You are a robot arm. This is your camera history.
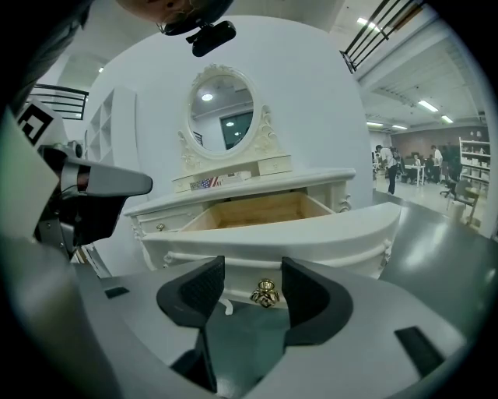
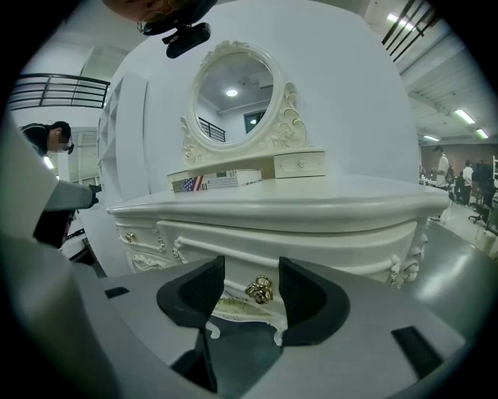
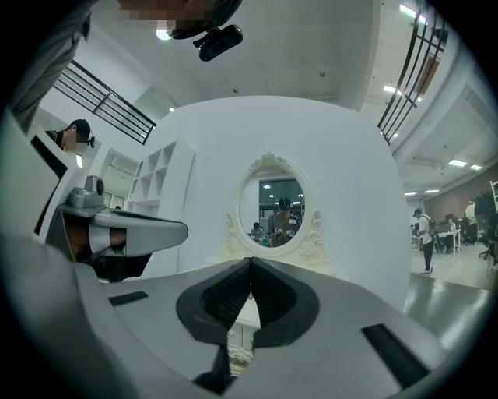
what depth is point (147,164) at 1234 millimetres
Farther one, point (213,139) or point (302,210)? Point (213,139)
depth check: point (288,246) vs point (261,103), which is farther Point (261,103)
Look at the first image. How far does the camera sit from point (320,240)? 98 millimetres
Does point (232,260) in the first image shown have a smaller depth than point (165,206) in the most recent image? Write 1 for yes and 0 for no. 1
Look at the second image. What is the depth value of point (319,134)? 407 millimetres
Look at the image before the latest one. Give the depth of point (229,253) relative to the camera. 109 millimetres
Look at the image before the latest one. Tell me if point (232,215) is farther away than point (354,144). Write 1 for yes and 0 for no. 0
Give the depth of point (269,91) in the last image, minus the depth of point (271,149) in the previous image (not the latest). 2970 millimetres
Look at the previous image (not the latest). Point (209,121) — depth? 556 millimetres
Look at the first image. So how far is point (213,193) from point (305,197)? 265 millimetres
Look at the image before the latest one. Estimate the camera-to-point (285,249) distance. 96 millimetres
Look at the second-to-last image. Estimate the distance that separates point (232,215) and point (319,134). 510 millimetres
